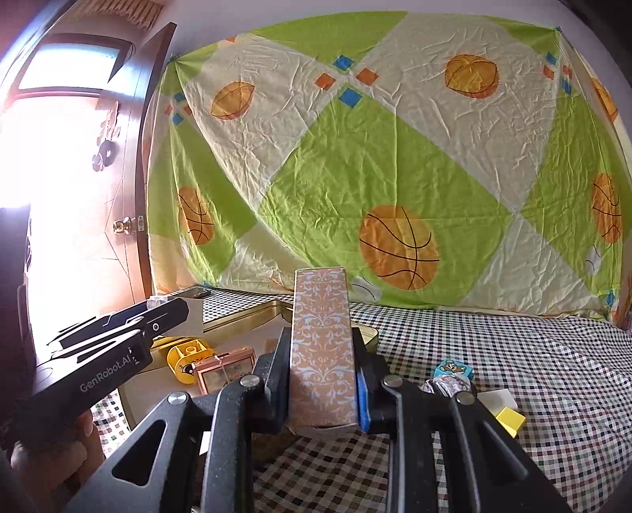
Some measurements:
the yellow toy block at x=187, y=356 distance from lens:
9.1 inches
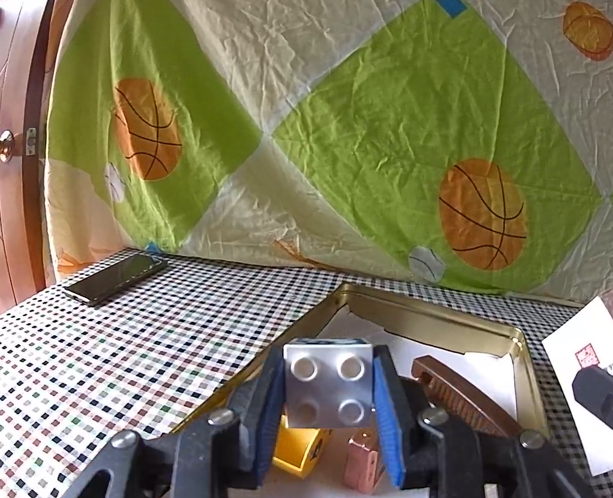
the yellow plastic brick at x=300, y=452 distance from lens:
5.7 inches
